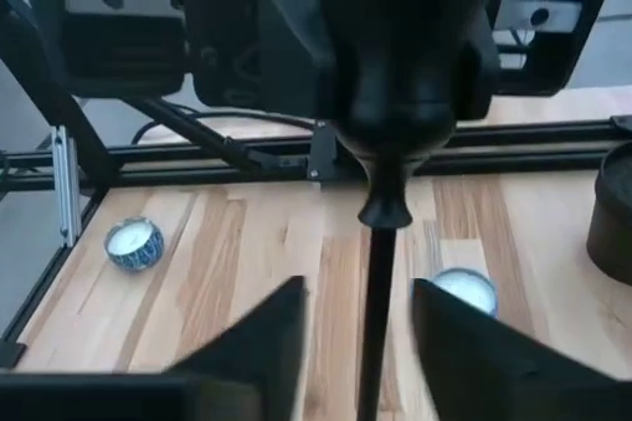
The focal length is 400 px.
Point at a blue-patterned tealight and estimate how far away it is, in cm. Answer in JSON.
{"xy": [134, 240], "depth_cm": 45.6}
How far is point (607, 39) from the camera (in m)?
2.28
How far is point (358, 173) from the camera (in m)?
0.51
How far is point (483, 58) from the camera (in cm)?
8.9
